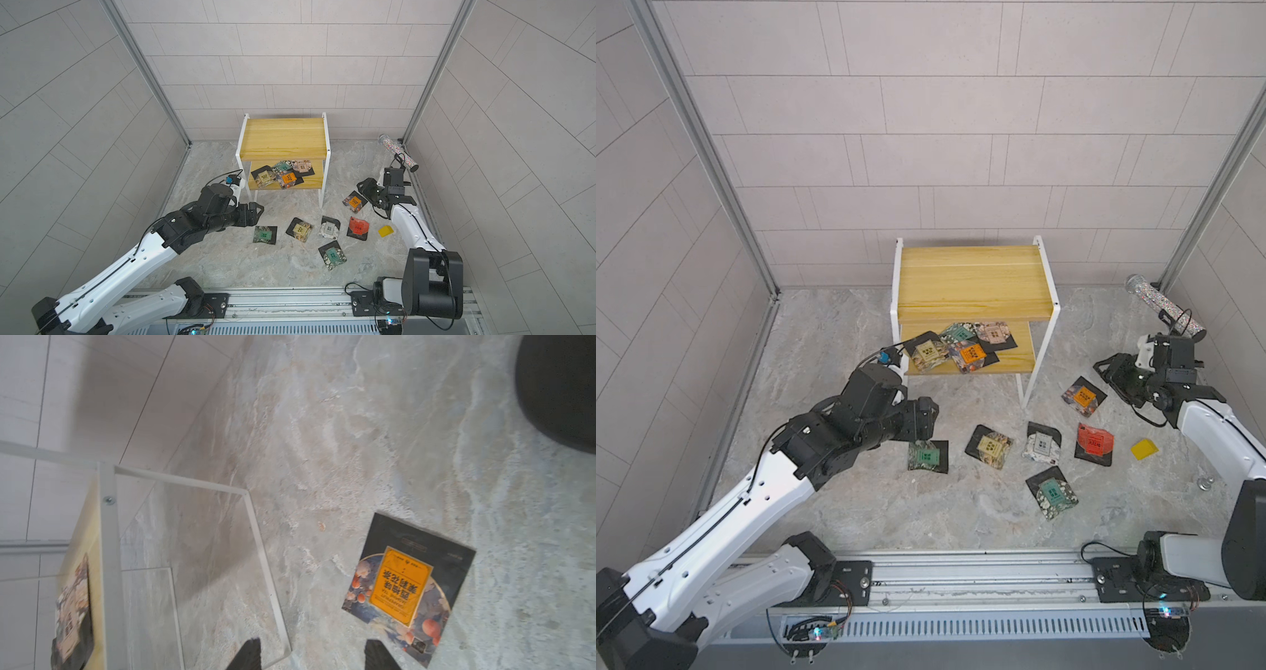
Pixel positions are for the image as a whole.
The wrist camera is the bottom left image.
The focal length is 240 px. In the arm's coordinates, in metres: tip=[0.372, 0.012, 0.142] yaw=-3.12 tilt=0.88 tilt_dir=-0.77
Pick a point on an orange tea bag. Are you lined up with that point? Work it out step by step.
Orange tea bag: at (406, 586)
Spot straight below the gripper: (414, 599)
Gap right in the picture ≈ -0.006 m
Gap up in the picture ≈ 0.008 m
Picture right, in the arm's axes = (cos(yaw), sin(yaw)) = (cos(-3.12), sin(-3.12)) = (-1.000, -0.022)
Picture up, in the arm's axes = (-sin(yaw), cos(yaw)) = (0.022, -1.000)
Move = gap right · picture right + gap up · picture up = -0.006 · (-1.000, -0.022) + 0.008 · (0.022, -1.000) = (0.006, -0.008) m
Goal = tip + move = (0.372, 0.012) + (0.006, -0.008) = (0.378, 0.004) m
Length of the move = √(0.006² + (-0.008)²) = 0.010 m
Lined up (within 0.02 m)? 0.010 < 0.02, so yes
